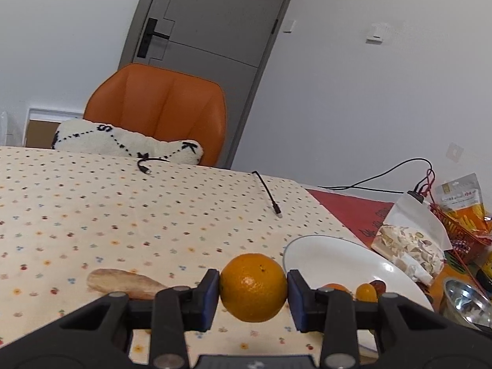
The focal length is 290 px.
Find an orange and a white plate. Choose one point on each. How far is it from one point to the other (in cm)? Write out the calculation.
Orange: at (252, 284), depth: about 13.9 cm
White plate: at (324, 259), depth: about 37.3 cm
Difference in the image plane: about 9.7 cm
Depth difference = 37.3 - 13.9 = 23.4 cm
Total distance = sqrt(difference in the image plane^2 + depth difference^2) = sqrt(9.7^2 + 23.4^2) = 25.3 cm
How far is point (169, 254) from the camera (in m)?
0.306
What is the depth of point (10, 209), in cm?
25.7
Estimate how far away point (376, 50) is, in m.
1.043
